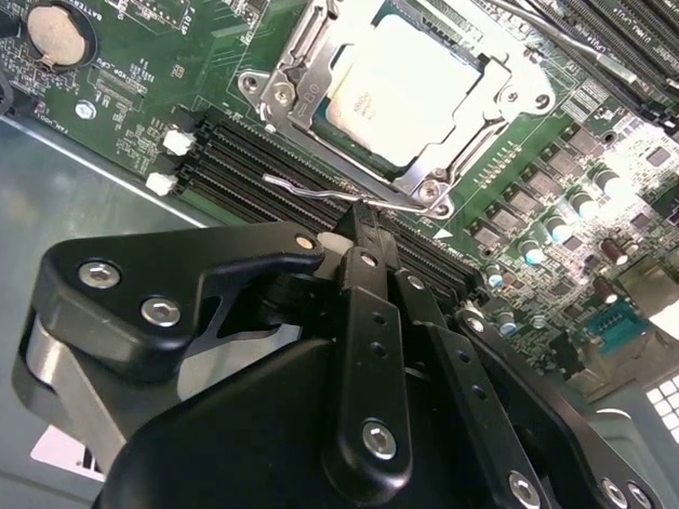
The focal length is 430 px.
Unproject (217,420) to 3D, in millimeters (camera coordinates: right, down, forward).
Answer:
(-17, 24, 61)

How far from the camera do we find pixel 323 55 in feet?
0.487

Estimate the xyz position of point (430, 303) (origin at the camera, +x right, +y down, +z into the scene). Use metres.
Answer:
(0.025, 0.013, 0.118)

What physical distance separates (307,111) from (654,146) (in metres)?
0.135

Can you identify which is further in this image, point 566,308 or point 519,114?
point 566,308

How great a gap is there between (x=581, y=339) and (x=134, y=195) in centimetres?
22.7

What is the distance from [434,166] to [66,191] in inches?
6.04

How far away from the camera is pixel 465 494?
0.068 m

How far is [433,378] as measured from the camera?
0.294ft

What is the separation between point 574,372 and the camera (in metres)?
0.206

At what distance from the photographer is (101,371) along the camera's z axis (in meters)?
0.066

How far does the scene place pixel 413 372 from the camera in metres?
0.093

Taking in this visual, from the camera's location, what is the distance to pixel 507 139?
16.8cm

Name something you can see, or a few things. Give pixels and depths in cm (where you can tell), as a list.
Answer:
- cpu cover [445,159]: 16.8 cm
- green motherboard [132,94]: 16.6 cm
- thin wire locking lever [314,193]

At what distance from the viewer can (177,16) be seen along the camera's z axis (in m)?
0.150

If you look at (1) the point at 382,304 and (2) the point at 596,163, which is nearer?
(1) the point at 382,304

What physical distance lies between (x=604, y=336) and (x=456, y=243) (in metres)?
0.091

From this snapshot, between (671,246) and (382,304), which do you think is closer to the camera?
(382,304)
